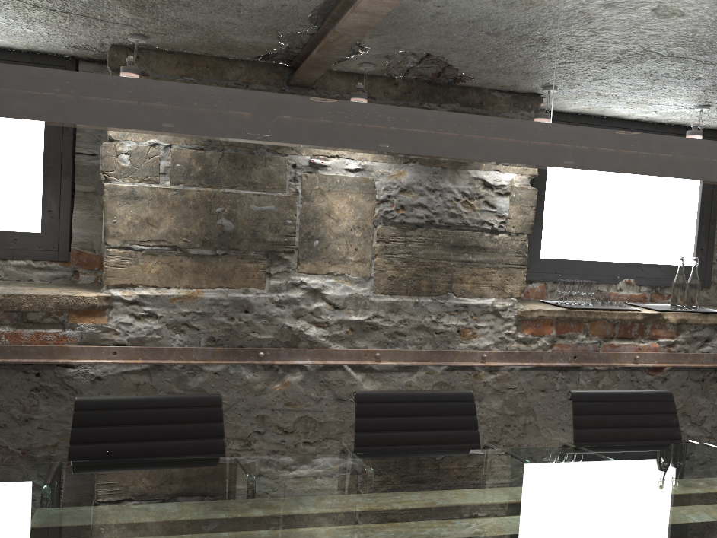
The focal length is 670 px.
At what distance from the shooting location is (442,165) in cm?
330

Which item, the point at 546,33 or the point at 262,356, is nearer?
the point at 546,33

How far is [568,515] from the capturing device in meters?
1.81

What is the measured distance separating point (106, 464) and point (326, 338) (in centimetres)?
140

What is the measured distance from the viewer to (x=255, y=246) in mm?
3081

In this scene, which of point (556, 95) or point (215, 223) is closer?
point (215, 223)

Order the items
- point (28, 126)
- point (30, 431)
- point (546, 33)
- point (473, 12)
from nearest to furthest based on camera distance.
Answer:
point (473, 12)
point (546, 33)
point (30, 431)
point (28, 126)

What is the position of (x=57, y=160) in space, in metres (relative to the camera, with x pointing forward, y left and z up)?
(3.17, 1.42, 0.51)

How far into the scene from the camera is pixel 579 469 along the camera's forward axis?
2.18m

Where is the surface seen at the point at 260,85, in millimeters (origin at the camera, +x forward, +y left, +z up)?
(3036, 442, 829)

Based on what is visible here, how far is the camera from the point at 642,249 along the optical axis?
161 inches

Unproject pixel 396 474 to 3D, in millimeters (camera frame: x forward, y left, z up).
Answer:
(2027, -112, -614)

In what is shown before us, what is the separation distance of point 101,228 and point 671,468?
8.61 feet

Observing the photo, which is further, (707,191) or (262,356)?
(707,191)

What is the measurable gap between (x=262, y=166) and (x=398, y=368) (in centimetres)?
118

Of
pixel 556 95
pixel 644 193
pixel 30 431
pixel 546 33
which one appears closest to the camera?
pixel 546 33

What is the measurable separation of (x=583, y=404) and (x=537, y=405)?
2.88 ft

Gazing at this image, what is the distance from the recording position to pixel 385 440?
2446 millimetres

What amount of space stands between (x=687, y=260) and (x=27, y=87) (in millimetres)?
3901

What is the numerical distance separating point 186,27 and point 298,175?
0.84 meters

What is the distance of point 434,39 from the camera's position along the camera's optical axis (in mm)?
2499

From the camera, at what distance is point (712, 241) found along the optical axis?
418 centimetres

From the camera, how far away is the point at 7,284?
306cm
